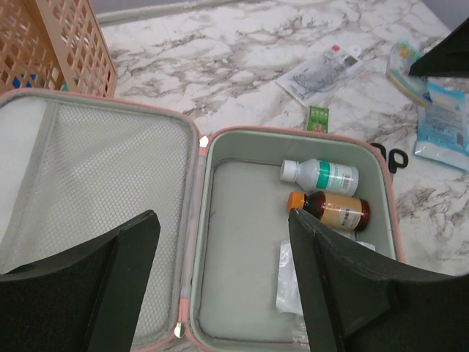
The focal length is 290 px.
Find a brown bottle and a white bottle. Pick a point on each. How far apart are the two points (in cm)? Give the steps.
Brown bottle: at (341, 212), depth ≈ 35.9 cm
White bottle: at (316, 175), depth ≈ 37.8 cm
Difference across the image ≈ 5.3 cm
Depth difference = 37.8 - 35.9 = 1.9 cm
Total distance = √(difference across the image² + depth difference²) = √(5.3² + 1.9²) = 5.6 cm
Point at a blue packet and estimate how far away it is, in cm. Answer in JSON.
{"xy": [443, 128], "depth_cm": 48.1}
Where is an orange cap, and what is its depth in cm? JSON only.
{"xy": [297, 198], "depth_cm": 36.9}
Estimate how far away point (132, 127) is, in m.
0.32
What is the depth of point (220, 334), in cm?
32.7
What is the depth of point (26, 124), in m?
0.29
